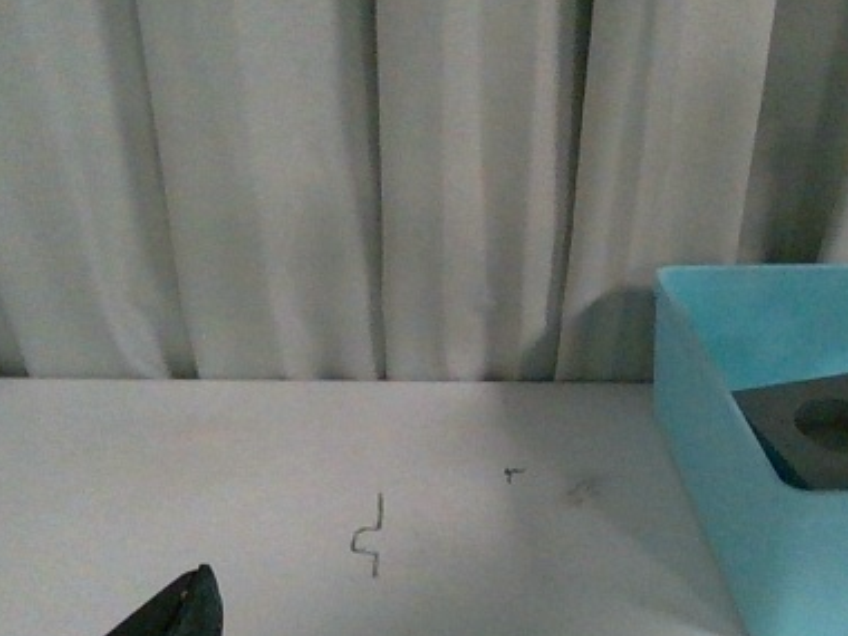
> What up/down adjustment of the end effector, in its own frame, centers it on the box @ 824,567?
Down: 20.0 centimeters.
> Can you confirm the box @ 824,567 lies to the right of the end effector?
Yes.
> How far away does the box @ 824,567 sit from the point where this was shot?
40.1 centimeters.
